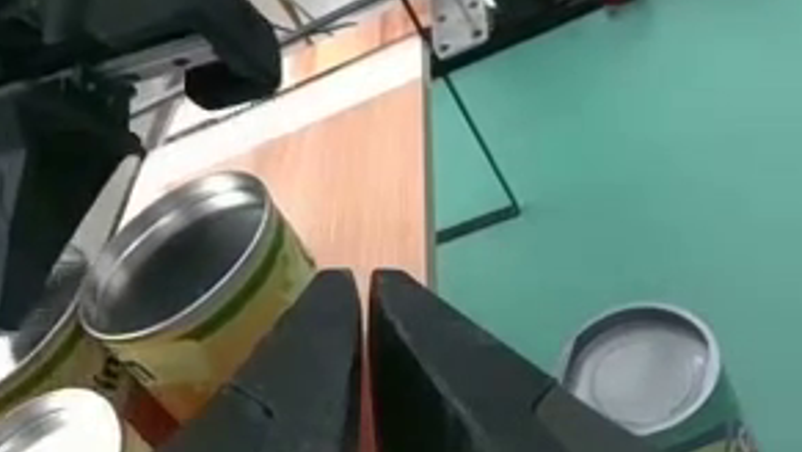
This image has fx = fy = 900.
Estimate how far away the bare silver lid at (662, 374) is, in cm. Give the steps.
Actual size ≈ 5.5 cm
Opposite edges: (589, 325), (703, 402)
Size in the image = √((703 − 589)² + (402 − 325)²) = 138 px
Depth = focal length × actual size ÷ size in the image = 900 × 5.5 ÷ 138 = 35.9 cm
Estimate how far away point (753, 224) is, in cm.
47.5
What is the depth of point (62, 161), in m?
0.30
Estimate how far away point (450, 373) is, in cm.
7.6
